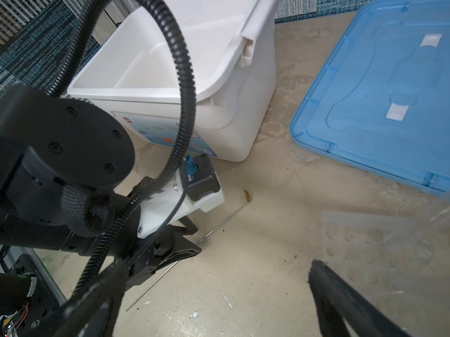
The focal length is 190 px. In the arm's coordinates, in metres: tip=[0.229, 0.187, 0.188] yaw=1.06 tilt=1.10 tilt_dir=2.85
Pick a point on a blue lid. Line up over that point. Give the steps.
Blue lid: at (393, 110)
Spot straight below the gripper: (272, 290)
Offset right in the image: about 0.201 m
Offset up in the image: about 0.196 m
Image right, in the arm's axes = (cos(yaw), sin(yaw)) = (cos(1.06), sin(1.06)) = (0.489, 0.872)
Image up, in the arm's axes = (-sin(yaw), cos(yaw)) = (-0.872, 0.489)
Move = offset right * image right + offset up * image up = 0.201 * (0.489, 0.872) + 0.196 * (-0.872, 0.489) = (-0.073, 0.271) m
New position = tip + move = (0.229, 0.187) + (-0.073, 0.271) = (0.156, 0.458) m
Length of the move = sqrt((-0.073)^2 + 0.271^2) = 0.281 m
Lined up already (within 0.02 m)? 0.281 >= 0.02, so no
